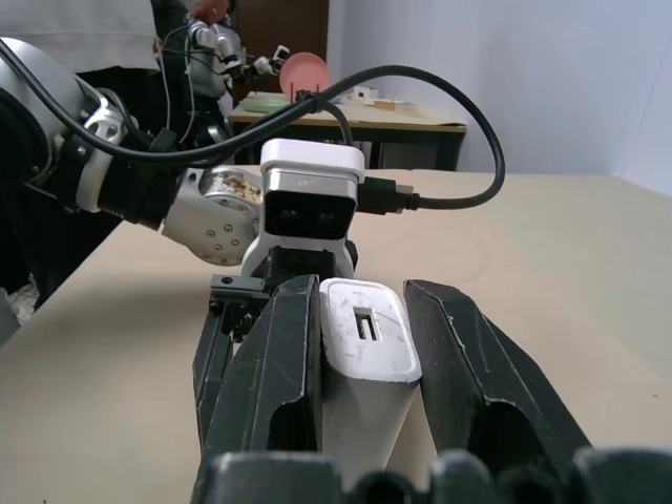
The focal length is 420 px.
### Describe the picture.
A black gripper holds a white device with a slot in its end above a pale table, facing another robot arm with a camera and a looping black cable, while another robot by a table with a pink plate is in the background.

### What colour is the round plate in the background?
Pink

### What's the depth of the spot at (365, 352) in this frame, in centimetres? Return JSON.
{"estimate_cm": 9.1}

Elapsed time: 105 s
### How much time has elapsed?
105 seconds have elapsed.

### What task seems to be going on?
The gripper is holding a small white block-shaped device near another robot arm, possibly to pass it over.

